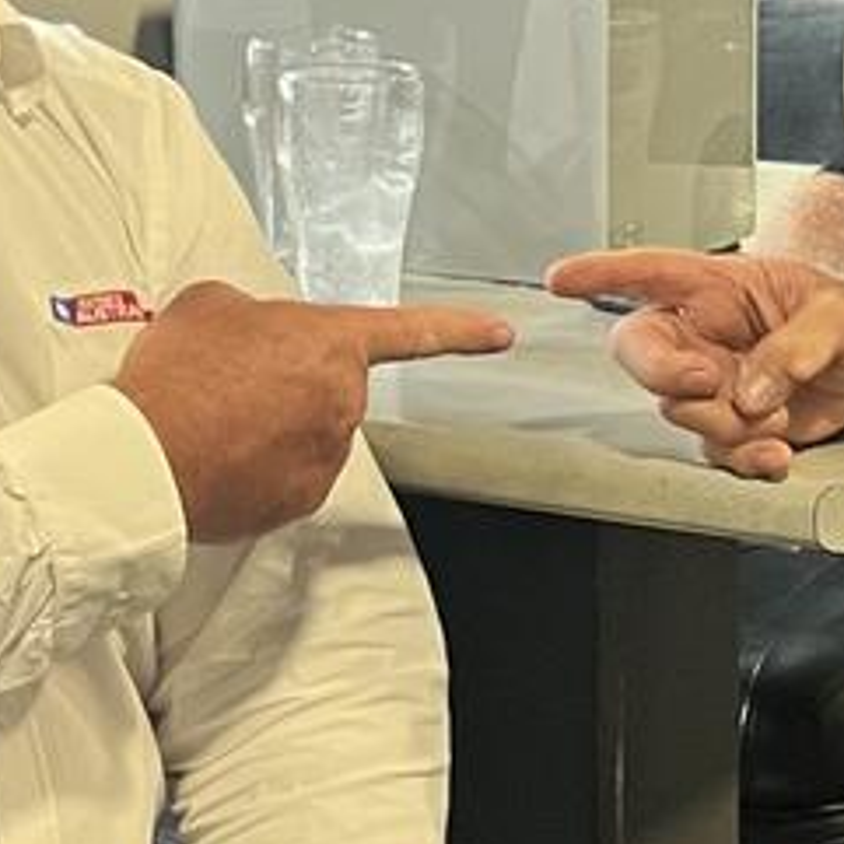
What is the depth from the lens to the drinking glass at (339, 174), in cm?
176.6
